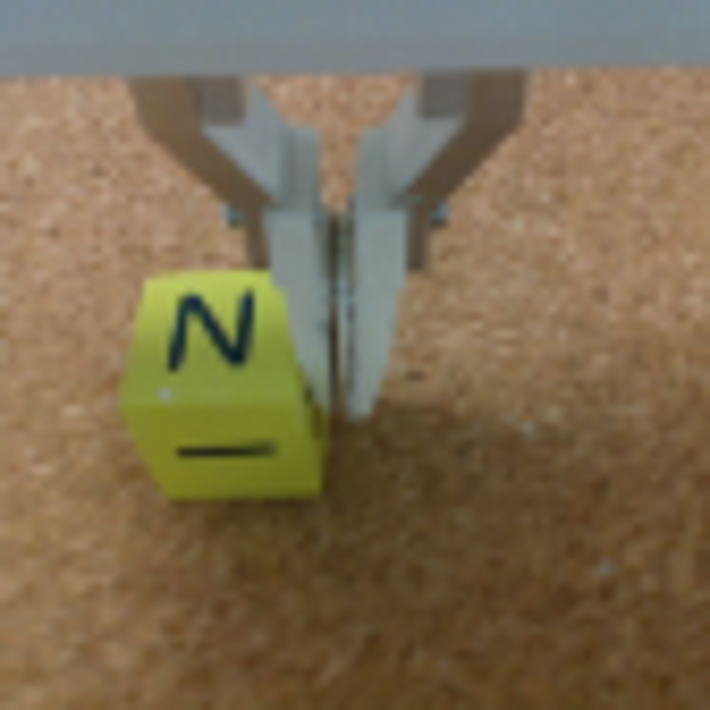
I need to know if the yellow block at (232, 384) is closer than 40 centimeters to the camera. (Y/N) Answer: Y
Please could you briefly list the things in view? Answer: yellow block, gripper, speckled brown surface
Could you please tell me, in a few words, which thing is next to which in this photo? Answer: yellow block next to the gripper's fingers
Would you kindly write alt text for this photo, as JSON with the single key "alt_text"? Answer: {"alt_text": "A yellow block marked with dark lines sits beside a closed robot gripper on a speckled brown surface."}
